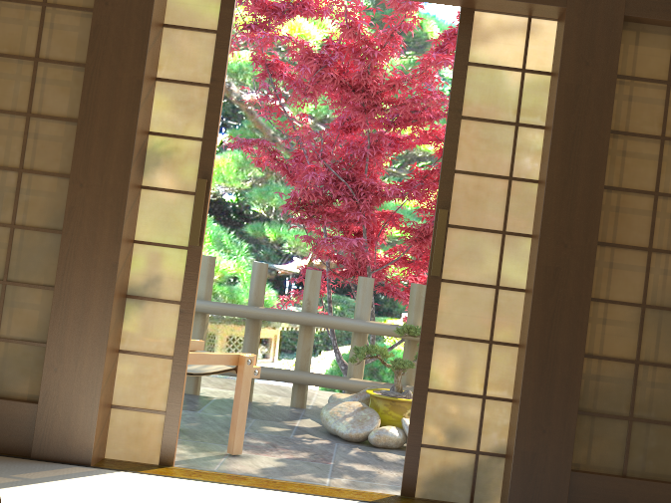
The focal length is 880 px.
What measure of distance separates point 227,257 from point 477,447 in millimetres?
6409

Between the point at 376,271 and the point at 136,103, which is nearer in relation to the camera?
the point at 136,103

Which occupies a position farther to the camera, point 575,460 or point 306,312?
point 306,312

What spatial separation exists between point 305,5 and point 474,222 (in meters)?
3.95

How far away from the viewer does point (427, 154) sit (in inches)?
403

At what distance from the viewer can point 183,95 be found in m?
4.07

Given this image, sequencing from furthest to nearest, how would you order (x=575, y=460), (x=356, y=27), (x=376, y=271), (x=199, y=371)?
(x=376, y=271)
(x=356, y=27)
(x=199, y=371)
(x=575, y=460)

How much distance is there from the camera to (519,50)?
400cm

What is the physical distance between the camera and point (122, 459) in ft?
13.3

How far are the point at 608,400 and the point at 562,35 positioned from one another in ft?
5.30

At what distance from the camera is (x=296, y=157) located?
801 centimetres

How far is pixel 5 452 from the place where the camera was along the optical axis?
391 centimetres

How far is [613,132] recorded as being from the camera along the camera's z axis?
12.7ft

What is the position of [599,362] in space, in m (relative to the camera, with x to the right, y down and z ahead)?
(1.16, 0.49, 3.85)

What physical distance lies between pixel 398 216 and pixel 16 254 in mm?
4060

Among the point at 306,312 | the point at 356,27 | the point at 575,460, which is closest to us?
the point at 575,460

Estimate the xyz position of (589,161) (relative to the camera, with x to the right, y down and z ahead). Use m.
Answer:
(1.10, -0.39, 3.77)

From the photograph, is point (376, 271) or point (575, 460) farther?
point (376, 271)

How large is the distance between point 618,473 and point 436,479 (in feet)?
2.63

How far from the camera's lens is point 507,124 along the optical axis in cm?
399

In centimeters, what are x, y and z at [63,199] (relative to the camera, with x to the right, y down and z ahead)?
(-120, -23, 397)

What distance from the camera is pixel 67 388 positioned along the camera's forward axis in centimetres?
386

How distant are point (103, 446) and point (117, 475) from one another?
1.00ft
